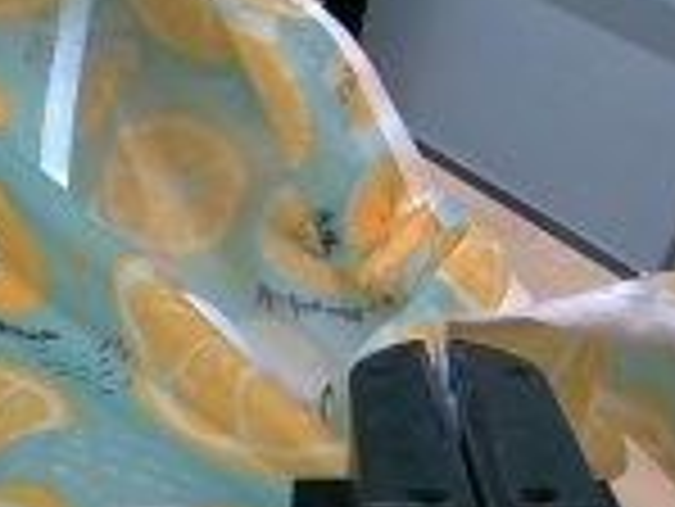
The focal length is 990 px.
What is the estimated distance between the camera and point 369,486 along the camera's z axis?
0.080m

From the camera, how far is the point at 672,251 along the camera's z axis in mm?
1551

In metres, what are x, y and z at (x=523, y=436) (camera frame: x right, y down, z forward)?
(0.017, 0.016, 0.087)

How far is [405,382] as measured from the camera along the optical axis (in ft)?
0.342

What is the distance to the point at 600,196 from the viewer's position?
5.279ft

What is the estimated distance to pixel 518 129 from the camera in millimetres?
1680

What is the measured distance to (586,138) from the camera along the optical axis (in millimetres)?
1596

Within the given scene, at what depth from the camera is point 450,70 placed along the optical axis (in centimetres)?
174.1

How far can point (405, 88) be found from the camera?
1.818m

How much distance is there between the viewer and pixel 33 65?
0.268 m
